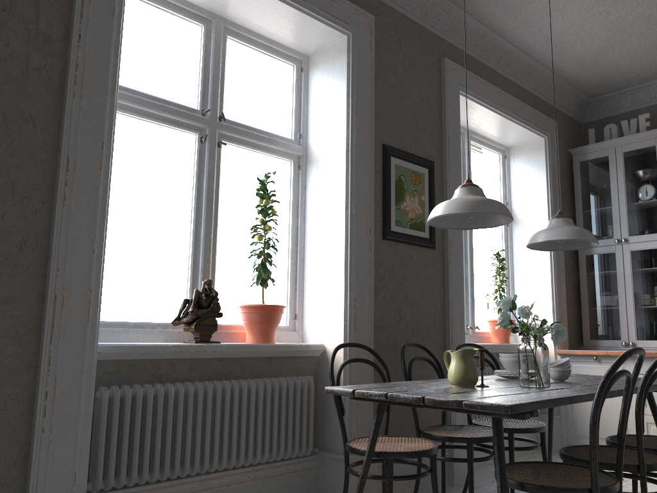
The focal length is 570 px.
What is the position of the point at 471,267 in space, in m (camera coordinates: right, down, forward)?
(1.00, 0.18, 4.81)

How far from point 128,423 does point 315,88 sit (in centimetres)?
227

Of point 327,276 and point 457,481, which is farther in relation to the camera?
point 457,481

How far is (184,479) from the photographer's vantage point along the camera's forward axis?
8.60 ft

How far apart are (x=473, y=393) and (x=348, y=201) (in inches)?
57.8

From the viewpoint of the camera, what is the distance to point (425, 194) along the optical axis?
3.85 meters

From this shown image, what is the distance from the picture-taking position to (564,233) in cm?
299

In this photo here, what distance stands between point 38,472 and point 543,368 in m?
2.02

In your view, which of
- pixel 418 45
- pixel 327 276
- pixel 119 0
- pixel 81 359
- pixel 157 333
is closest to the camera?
pixel 81 359

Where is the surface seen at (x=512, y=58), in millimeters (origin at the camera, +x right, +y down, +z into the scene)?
(1349, -1584, 4795)

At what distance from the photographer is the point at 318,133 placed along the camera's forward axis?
3.57 meters

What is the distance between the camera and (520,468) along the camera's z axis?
2.23m

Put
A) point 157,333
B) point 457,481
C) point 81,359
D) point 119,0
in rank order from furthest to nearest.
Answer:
point 457,481 → point 157,333 → point 119,0 → point 81,359

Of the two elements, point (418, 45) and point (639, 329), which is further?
point (639, 329)

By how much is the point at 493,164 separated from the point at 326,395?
984 cm

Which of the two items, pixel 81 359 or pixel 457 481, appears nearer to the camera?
pixel 81 359

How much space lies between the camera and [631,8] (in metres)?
4.09

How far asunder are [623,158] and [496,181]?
713 centimetres

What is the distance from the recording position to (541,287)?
506 centimetres

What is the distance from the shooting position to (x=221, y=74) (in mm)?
3280

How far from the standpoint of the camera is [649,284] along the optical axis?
485cm

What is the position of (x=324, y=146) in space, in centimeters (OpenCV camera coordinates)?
(-17, -62, 351)

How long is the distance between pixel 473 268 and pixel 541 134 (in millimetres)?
1425
